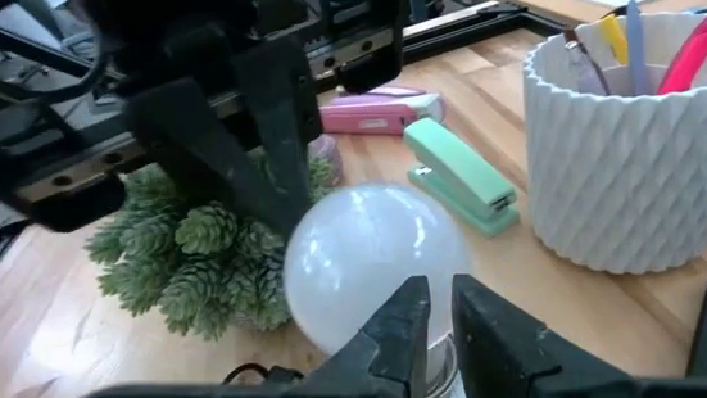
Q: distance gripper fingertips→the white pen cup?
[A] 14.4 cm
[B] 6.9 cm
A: A
